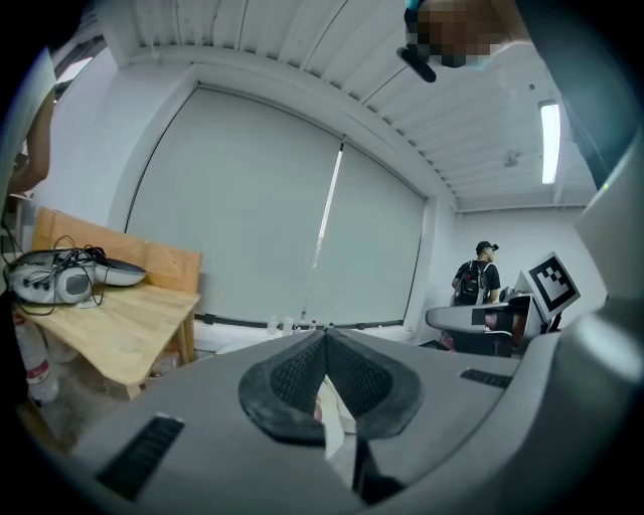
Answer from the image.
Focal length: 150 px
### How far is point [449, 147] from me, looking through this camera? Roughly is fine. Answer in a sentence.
Point [449, 147] sits 1.5 meters from the camera.

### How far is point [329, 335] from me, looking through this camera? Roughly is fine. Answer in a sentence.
Point [329, 335] sits 0.1 meters from the camera.

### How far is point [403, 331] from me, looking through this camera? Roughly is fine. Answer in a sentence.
Point [403, 331] sits 2.0 meters from the camera.

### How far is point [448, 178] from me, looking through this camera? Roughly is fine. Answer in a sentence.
Point [448, 178] sits 2.1 meters from the camera.

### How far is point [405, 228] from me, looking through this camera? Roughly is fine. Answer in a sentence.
Point [405, 228] sits 2.1 meters from the camera.

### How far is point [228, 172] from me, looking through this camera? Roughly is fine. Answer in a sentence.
Point [228, 172] sits 1.1 meters from the camera.

